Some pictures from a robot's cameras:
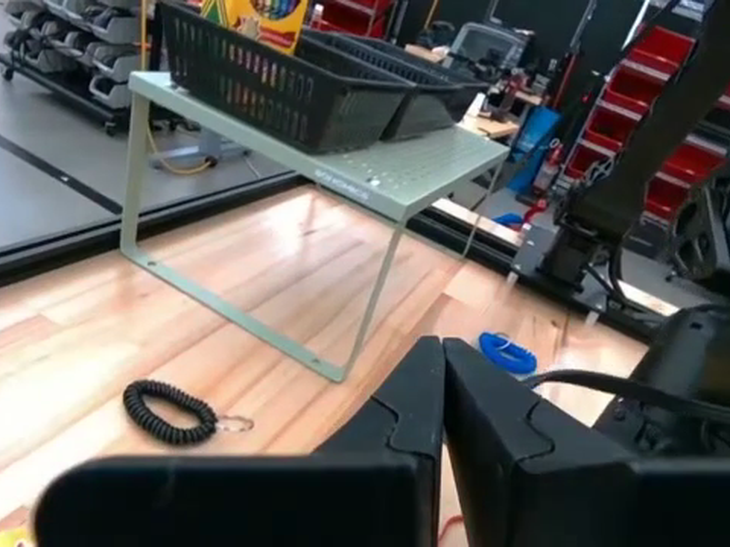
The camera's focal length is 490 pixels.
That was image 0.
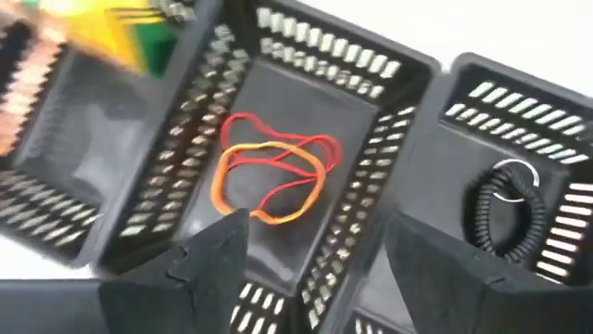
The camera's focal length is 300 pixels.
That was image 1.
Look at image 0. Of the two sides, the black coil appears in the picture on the left.
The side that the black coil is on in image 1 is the right.
